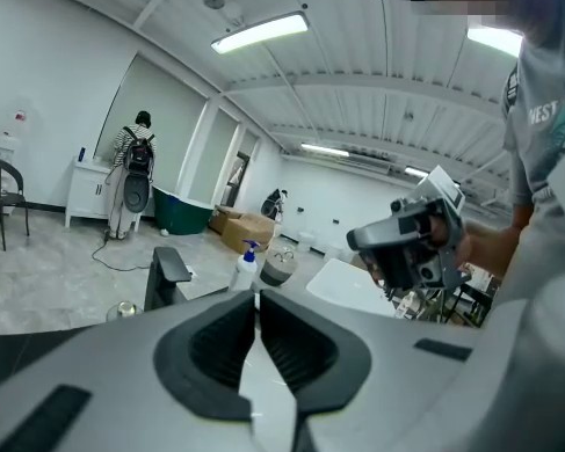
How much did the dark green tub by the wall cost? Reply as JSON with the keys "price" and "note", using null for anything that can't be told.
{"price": null, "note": "The photo doesn't show what the tub cost."}
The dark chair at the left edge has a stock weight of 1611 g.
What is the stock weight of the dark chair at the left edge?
1611 g
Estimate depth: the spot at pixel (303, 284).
Depth: 2.61m.
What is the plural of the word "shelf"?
Shelves
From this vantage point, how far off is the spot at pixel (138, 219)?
Maybe 1.84m.
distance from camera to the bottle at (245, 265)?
I'd say 0.43m.
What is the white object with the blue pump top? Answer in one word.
Bottle
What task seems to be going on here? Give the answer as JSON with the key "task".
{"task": "people seem to be using hand-held gripper devices in a large room, perhaps to record demonstrations"}
